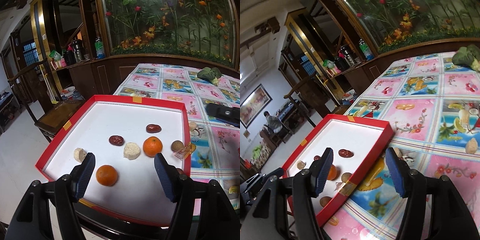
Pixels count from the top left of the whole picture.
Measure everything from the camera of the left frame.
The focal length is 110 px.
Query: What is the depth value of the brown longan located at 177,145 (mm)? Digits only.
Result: 173
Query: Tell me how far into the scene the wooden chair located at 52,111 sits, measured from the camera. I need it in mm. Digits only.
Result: 966
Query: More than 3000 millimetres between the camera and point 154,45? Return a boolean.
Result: False
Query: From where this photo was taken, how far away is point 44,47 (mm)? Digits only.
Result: 1356
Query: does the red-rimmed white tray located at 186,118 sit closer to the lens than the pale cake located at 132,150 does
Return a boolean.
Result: False
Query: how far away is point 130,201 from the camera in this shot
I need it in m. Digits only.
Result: 0.132
